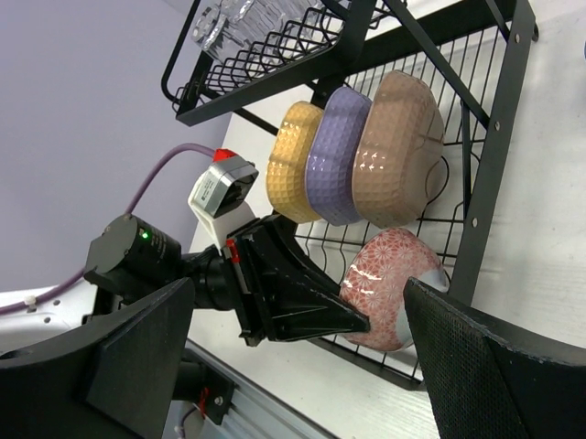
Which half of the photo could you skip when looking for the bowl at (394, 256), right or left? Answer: left
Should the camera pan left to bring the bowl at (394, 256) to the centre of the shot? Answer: no
